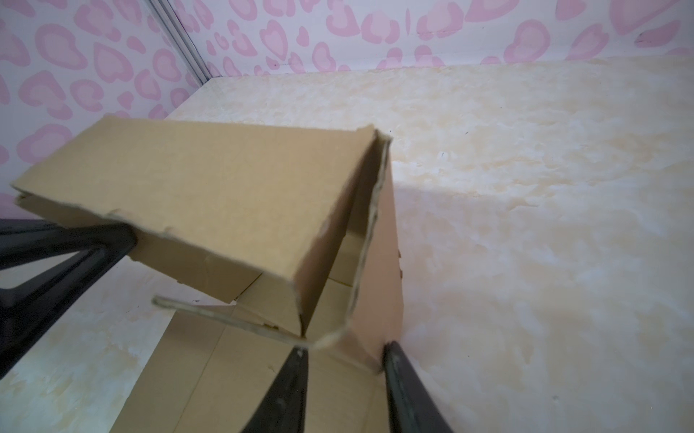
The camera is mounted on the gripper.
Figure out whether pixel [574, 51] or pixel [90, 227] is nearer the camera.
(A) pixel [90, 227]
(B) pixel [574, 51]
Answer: A
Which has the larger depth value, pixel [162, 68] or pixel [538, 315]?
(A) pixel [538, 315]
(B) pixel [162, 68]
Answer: B
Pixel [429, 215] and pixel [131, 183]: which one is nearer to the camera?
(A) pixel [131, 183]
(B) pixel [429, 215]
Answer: A
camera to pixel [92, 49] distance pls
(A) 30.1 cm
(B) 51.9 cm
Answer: B
